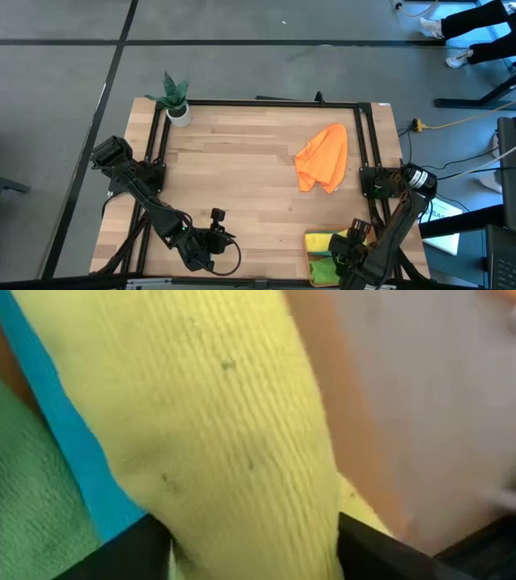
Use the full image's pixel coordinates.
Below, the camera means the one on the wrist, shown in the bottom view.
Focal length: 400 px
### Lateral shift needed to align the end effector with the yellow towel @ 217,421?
Close to 1.1 centimeters left.

